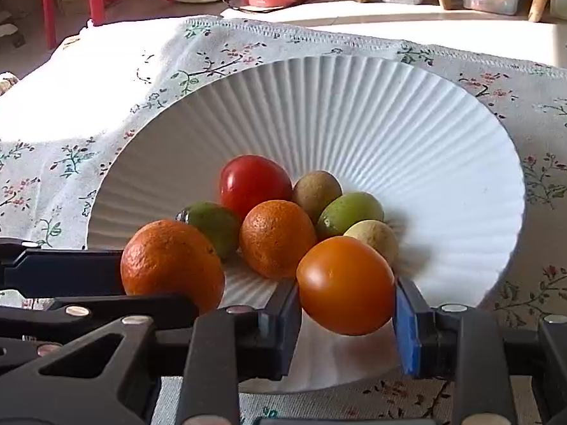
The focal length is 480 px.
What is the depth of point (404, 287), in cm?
12.4
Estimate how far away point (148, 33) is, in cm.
41.8
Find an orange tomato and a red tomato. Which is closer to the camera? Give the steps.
Orange tomato: pixel (346, 285), depth ≈ 13.2 cm
Red tomato: pixel (255, 184), depth ≈ 22.9 cm
Compare the depths: 13.2 < 22.9
Closer: orange tomato
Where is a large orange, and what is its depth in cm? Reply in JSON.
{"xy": [172, 266], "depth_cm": 15.3}
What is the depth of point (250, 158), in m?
0.237
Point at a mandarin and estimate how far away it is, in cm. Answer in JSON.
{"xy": [278, 238], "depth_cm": 20.0}
